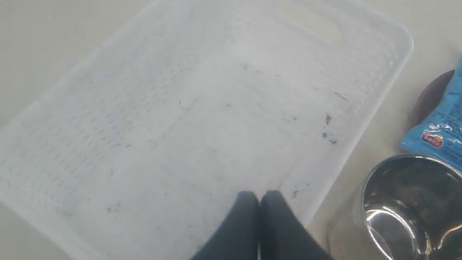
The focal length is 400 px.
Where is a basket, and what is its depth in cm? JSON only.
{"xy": [388, 31], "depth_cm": 26.4}
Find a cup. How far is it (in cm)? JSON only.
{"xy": [421, 218], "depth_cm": 26.2}
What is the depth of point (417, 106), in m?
0.332
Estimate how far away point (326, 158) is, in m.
0.306
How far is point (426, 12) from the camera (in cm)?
40.0
